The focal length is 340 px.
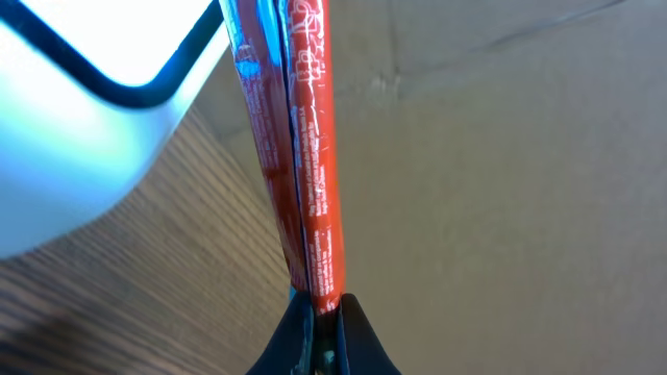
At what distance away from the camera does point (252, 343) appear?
0.638 feet

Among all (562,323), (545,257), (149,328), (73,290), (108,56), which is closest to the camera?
(108,56)

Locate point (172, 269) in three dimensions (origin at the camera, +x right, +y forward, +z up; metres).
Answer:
(-0.073, 0.154, -0.038)

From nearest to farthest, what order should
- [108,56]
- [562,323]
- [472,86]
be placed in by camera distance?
[108,56] → [472,86] → [562,323]

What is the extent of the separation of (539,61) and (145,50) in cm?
18.7

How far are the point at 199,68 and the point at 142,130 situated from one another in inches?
0.99

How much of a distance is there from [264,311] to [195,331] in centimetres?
5.9

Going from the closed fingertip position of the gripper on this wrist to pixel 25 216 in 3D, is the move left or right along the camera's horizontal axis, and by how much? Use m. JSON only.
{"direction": "left", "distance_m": 0.065}

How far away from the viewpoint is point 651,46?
169 mm

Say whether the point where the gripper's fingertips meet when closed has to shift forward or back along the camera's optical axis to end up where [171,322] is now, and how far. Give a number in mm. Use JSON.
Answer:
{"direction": "forward", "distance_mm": 52}

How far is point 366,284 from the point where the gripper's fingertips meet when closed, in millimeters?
240

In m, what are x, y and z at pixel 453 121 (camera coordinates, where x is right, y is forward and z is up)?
(0.075, 0.206, 0.039)

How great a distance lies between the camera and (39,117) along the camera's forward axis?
61mm

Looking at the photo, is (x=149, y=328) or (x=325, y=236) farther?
(x=149, y=328)

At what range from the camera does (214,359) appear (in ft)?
0.54

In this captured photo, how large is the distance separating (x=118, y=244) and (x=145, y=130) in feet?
0.25

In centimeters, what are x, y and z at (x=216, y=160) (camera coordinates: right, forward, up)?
(-6.9, 20.4, 1.5)

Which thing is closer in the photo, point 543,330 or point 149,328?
point 149,328

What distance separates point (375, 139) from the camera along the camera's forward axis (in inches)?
8.63

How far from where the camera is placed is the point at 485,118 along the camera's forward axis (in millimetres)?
202

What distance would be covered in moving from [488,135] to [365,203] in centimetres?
9.7

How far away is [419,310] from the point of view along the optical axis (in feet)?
1.14

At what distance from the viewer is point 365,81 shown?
0.639 feet

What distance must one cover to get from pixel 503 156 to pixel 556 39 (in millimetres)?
74

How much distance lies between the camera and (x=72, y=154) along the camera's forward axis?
0.07 m

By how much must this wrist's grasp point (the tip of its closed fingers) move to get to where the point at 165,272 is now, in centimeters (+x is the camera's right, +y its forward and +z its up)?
(-7.4, 5.6, -0.4)
